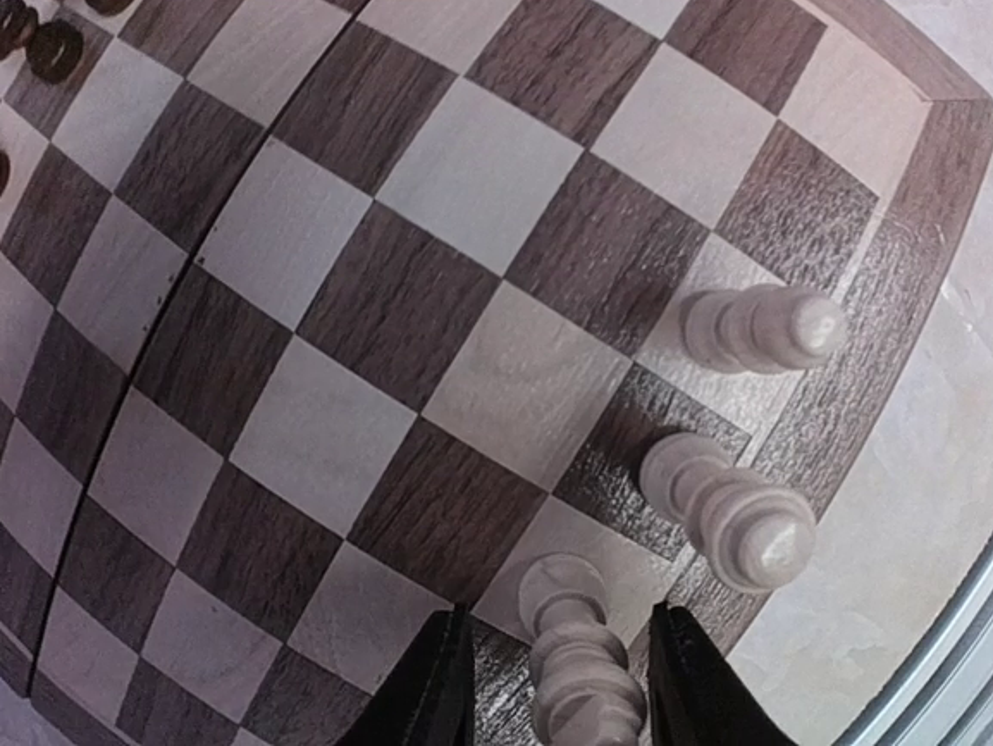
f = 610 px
gripper approach distance the chessboard at pixel x=369, y=211:
5.1 centimeters
sideways offset of the small cream wooden pawn at pixel x=591, y=703 from fingertips:
Right: 0.3 centimeters
lateral correction for the chessboard at pixel x=369, y=211:
Left
Wrist-cam up/down from the gripper axis toward the chessboard at pixel x=369, y=211:
Up
